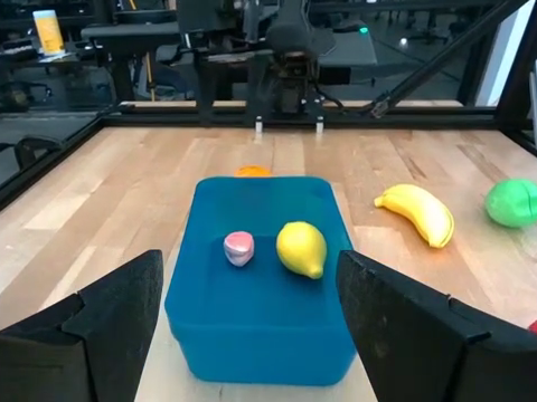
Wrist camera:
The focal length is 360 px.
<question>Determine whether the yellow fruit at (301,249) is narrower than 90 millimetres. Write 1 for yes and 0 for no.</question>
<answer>1</answer>
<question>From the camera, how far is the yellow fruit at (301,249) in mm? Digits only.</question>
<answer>309</answer>
